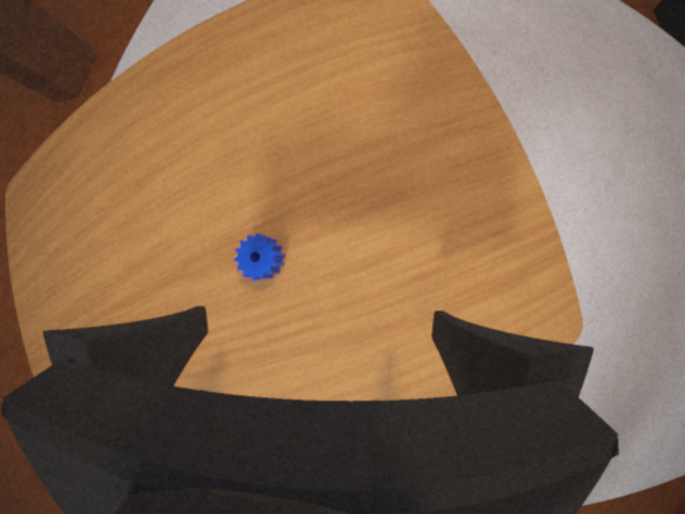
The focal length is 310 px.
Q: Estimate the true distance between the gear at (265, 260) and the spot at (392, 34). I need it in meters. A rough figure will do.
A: 0.21m
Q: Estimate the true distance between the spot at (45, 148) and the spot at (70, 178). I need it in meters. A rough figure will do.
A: 0.09m
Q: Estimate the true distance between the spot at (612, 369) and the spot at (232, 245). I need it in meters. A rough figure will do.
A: 0.34m
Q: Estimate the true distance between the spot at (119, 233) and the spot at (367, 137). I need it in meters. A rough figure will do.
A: 0.23m
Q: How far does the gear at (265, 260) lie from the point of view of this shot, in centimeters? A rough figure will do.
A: 19cm
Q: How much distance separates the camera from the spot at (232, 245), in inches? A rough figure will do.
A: 9in
